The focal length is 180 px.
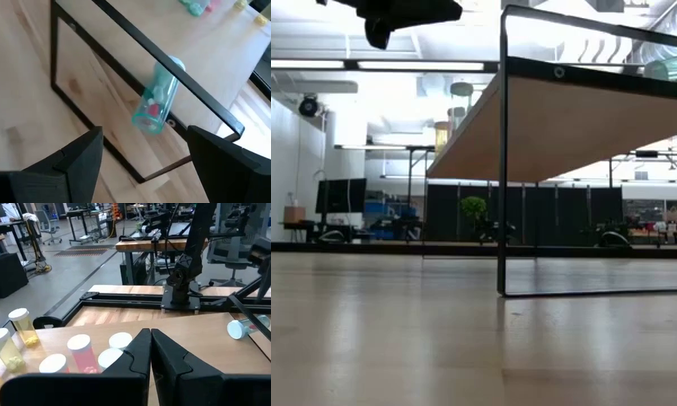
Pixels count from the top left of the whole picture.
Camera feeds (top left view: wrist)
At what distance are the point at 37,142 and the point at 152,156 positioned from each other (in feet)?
0.548

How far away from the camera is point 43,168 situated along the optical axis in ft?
0.192

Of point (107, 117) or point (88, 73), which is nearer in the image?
point (107, 117)

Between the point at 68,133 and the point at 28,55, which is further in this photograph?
the point at 28,55

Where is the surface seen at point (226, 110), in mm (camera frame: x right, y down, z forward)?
(63, 6, 128)

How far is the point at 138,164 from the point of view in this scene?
0.272 m

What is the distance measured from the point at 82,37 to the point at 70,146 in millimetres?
129

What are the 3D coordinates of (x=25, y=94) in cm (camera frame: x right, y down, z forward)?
(-16.3, -1.0, 26.4)

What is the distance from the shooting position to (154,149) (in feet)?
0.969

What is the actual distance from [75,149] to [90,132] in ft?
0.066

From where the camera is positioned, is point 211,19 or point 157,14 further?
point 211,19

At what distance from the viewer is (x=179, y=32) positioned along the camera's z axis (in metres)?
0.236

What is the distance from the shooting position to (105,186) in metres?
0.238

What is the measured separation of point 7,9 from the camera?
341mm

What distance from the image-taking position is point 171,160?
0.295 meters

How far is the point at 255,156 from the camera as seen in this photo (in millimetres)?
68

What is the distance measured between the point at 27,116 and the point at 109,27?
16.9 centimetres
